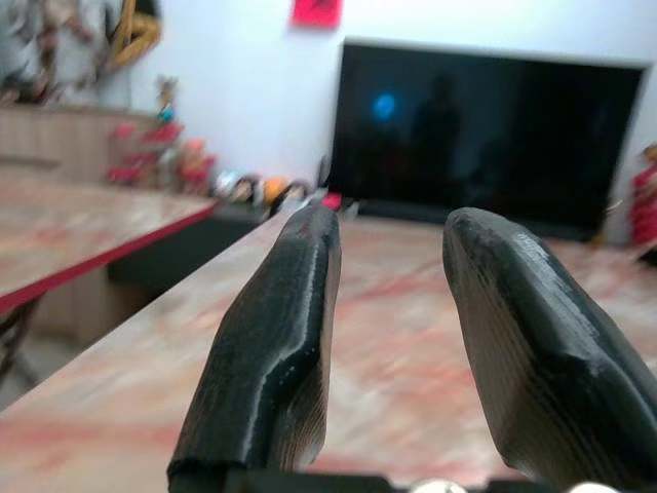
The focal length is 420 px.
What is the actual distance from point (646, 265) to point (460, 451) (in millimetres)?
798

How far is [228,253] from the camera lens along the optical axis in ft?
2.20

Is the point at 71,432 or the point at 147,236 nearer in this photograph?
the point at 71,432

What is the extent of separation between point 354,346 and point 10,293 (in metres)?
0.38

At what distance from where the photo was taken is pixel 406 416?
0.32m

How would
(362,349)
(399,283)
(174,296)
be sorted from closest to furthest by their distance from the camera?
1. (362,349)
2. (174,296)
3. (399,283)

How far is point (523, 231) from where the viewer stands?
7.7 centimetres

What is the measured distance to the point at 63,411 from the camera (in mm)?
290

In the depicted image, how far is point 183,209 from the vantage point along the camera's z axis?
3.010 ft

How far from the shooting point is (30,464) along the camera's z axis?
0.25m

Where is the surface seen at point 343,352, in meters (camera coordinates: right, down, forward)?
(0.014, 0.106, 0.398)

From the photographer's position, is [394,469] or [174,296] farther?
[174,296]

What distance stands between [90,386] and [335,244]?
0.32m

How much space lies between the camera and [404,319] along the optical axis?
47.9cm

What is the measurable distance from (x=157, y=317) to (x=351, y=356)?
20.6cm

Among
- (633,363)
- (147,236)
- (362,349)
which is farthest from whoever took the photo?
(147,236)

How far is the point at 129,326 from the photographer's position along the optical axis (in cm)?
41.2

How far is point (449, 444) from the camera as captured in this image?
291mm

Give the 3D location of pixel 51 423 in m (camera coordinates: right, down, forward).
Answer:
(-0.186, 0.122, 0.278)

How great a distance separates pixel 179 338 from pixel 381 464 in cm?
22.6

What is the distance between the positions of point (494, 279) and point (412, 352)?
1.182 ft

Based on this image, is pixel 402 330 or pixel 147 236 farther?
pixel 147 236

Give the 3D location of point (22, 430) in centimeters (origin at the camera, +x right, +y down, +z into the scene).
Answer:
(-20.0, 12.3, 27.0)
